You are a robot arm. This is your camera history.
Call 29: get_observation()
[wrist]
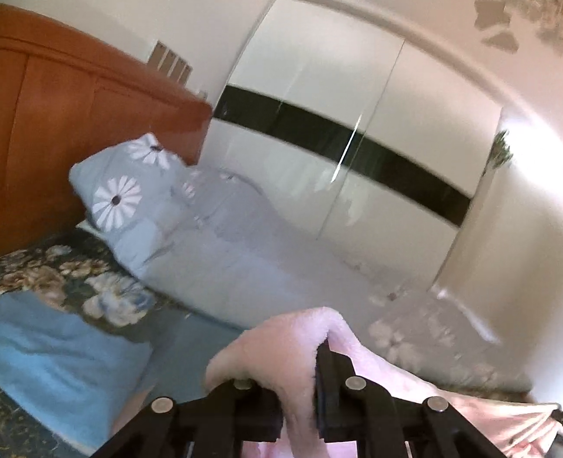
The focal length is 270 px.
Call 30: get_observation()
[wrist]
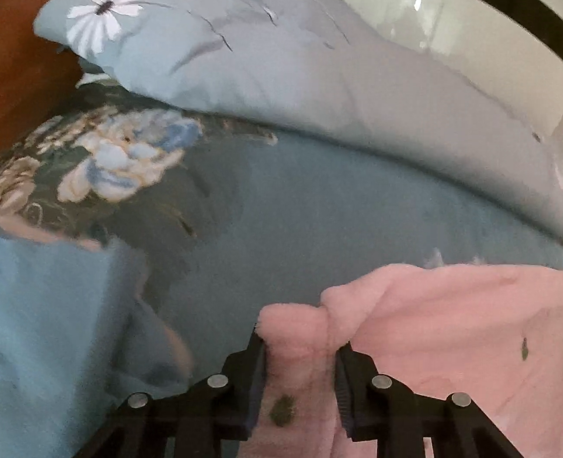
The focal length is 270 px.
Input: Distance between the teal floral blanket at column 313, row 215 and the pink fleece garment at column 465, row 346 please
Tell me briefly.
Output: The distance is about 0.16 metres.
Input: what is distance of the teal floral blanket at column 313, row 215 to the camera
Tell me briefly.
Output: Roughly 0.23 metres from the viewpoint.
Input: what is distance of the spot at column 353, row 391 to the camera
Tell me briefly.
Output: Its depth is about 0.07 metres.
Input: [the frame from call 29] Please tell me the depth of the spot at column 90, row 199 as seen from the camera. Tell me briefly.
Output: 0.57 metres or so.
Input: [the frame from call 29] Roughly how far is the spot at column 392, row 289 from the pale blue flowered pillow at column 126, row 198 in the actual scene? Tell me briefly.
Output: Roughly 1.30 metres.
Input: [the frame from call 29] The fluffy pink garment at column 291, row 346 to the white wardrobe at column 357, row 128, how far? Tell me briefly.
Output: It's about 1.91 metres.
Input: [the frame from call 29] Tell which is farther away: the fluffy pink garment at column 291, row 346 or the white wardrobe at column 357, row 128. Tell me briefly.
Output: The white wardrobe is more distant.
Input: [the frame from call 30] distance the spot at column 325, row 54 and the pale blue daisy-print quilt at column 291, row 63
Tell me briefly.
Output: Looks like 0.11 metres.
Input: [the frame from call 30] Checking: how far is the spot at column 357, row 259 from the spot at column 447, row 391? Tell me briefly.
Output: Best guess: 0.12 metres.
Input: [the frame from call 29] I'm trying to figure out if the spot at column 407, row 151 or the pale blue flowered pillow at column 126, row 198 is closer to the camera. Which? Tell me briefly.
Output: I'd say the pale blue flowered pillow at column 126, row 198.
